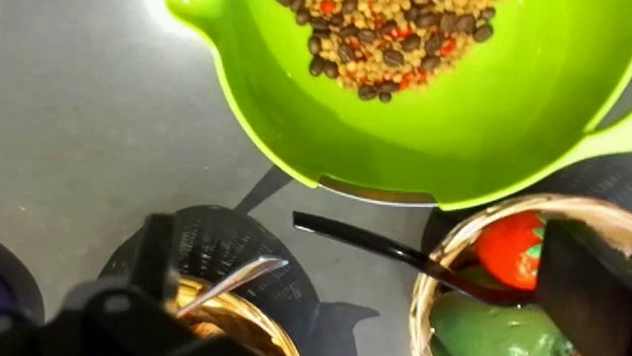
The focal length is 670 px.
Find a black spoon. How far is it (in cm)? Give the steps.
Location: (321, 225)
Opposite edges: (292, 216), (526, 304)
Span in the image = sqrt((526 - 292)^2 + (304 - 216)^2) = 250 px
Real span: about 13.7 cm
Depth = focal length * real span / span in the image = 670 * 13.7 / 250 = 36.7 cm
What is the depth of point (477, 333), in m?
0.386
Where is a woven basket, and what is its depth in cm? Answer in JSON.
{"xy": [626, 232], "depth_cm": 37.0}
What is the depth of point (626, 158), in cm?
40.2
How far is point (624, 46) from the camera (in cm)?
29.3
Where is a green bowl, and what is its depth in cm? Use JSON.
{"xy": [447, 147], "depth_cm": 36.5}
